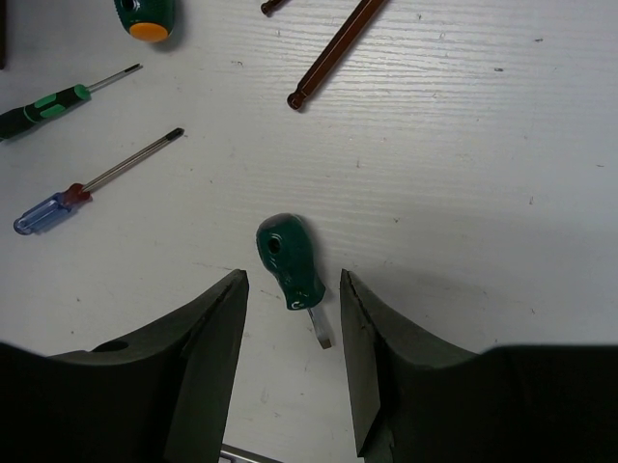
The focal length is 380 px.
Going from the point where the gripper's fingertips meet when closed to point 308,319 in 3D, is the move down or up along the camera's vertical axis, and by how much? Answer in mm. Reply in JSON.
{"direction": "down", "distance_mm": 41}

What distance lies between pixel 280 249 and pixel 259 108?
3.62 inches

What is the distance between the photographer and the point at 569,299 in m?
0.22

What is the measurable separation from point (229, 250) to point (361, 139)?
0.392 feet

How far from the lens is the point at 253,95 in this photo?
0.785 feet

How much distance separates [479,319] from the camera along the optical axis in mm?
233

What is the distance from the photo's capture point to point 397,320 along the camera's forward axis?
3.73 inches

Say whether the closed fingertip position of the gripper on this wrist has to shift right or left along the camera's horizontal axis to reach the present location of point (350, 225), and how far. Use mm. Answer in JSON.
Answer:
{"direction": "right", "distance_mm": 32}

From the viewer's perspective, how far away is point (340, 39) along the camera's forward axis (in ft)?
0.69

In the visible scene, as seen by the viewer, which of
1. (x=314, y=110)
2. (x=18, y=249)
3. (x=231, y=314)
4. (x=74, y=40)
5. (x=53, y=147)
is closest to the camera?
(x=231, y=314)

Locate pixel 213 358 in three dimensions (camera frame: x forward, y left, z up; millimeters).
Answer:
(98, 25, -31)

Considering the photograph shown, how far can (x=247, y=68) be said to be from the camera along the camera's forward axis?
0.775 feet

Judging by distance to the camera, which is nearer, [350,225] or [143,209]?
[350,225]

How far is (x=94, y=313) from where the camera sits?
0.32 metres

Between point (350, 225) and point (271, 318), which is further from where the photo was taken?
point (271, 318)

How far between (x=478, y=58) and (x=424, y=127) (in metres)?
0.04

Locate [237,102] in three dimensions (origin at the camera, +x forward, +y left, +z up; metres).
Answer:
(0.243, 0.047, 0.087)

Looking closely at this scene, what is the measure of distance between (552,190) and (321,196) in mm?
132

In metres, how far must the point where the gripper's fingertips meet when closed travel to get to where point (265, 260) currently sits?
0.09

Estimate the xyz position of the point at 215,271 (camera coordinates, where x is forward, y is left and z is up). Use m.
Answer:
(0.277, 0.068, -0.025)

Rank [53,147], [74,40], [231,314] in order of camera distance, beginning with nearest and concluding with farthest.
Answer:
[231,314] < [74,40] < [53,147]

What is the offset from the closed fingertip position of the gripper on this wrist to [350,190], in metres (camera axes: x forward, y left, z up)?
(0.087, -0.032, 0.046)

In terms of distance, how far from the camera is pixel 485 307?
0.23 meters

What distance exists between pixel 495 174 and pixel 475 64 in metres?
0.06

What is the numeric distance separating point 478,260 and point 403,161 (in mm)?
75

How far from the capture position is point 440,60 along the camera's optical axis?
0.21 m

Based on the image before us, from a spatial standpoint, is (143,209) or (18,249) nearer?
(143,209)
